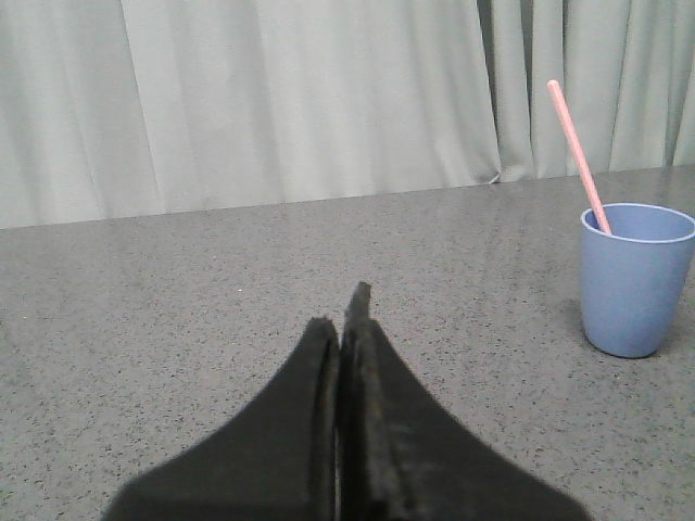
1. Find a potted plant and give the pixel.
potted plant not found
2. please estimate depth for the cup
about 38.4 centimetres
